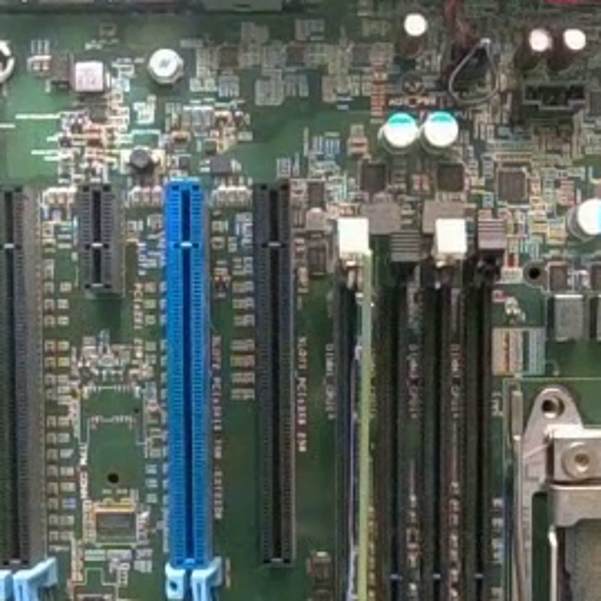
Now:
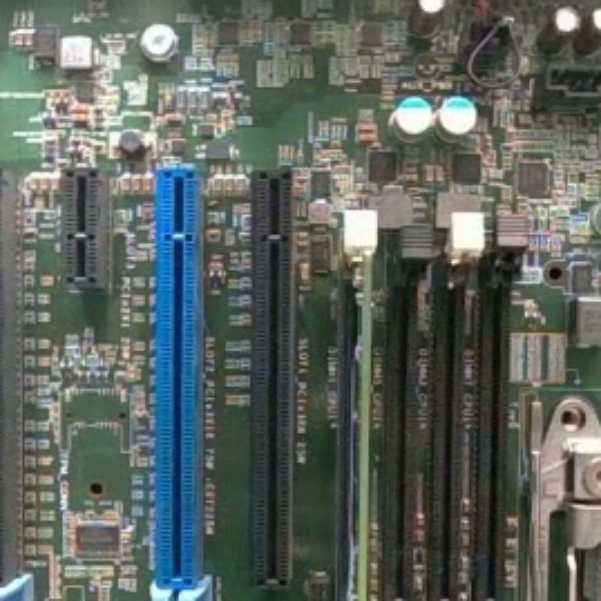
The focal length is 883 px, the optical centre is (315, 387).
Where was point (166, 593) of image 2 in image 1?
[179, 572]
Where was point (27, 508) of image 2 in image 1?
[50, 497]
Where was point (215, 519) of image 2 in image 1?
[223, 504]
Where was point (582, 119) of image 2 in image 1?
[556, 130]
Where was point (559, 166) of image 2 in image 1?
[536, 174]
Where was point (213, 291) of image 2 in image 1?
[219, 294]
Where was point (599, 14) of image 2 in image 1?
[570, 34]
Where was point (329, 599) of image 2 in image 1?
[330, 577]
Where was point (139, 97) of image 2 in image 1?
[148, 116]
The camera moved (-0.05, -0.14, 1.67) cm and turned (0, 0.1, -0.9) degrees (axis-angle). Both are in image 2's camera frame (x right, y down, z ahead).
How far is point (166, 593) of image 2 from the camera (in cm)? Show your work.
In image 1: (179, 572)
Lens distortion: small
Corrected for the turn = (179, 572) rotated by (0, -0.1, 0.9) degrees = (175, 570)
Disparity in y = 570 - 593 = -23 px
Pixels from centre = 570 - 387 = 183 px
Depth = (focal length * move down - pixels from centre * move ahead) / disparity = (883 * (-0.14) - 183 * 1.67) / (-23) = (-123.62 - 305.61) / (-23) = -429.23 / (-23) = 18.7 cm
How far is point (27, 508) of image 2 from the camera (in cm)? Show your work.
In image 1: (50, 497)
Lens distortion: small
Corrected for the turn = (50, 497) rotated by (0, -0.1, 0.9) degrees = (47, 493)
Disparity in x = 47 - 27 = 20 px
Pixels from centre = 47 - 315 = -268 px
Depth = (focal length * move right - pixels from centre * move ahead) / disparity = (883 * (-0.05) - (-268) * 1.67) / 20 = (-44.15 - (-447.56)) / 20 = 403.41 / 20 = 20.2 cm
